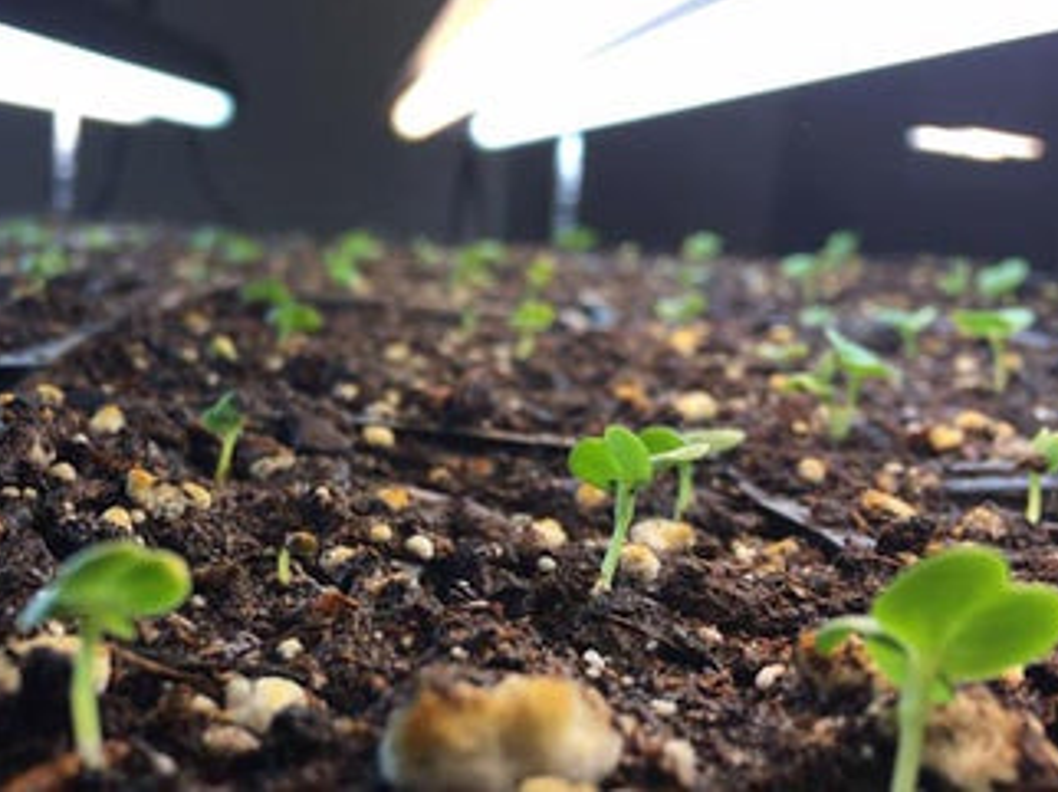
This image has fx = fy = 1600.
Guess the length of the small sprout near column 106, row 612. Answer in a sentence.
At its longest, the small sprout near column 106, row 612 measures roughly 25 millimeters.

